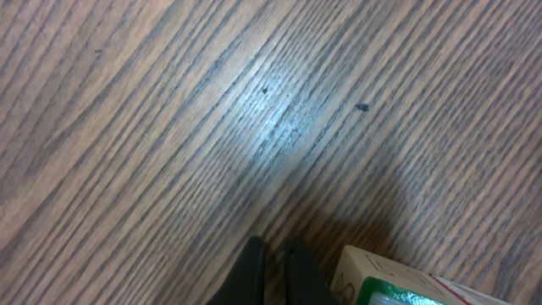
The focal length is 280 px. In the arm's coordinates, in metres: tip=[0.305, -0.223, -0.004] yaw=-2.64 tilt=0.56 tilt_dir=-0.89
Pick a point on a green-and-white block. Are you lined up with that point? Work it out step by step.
Green-and-white block: at (397, 284)
Going straight down, the gripper lands at: (271, 247)
Offset right in the picture: about 0.035 m
Offset up in the picture: about -0.001 m
Picture right, in the arm's axes = (cos(yaw), sin(yaw)) = (cos(-2.64), sin(-2.64)) = (-0.877, -0.481)
Picture up, in the arm's axes = (-sin(yaw), cos(yaw)) = (0.481, -0.877)
Move = offset right * picture right + offset up * picture up = 0.035 * (-0.877, -0.481) + (-0.001) * (0.481, -0.877) = (-0.031, -0.016) m
Goal = tip + move = (0.305, -0.223) + (-0.031, -0.016) = (0.274, -0.239) m
Distance to move = sqrt((-0.031)^2 + (-0.016)^2) = 0.035 m
Lined up (within 0.02 m)? 0.035 >= 0.02, so no
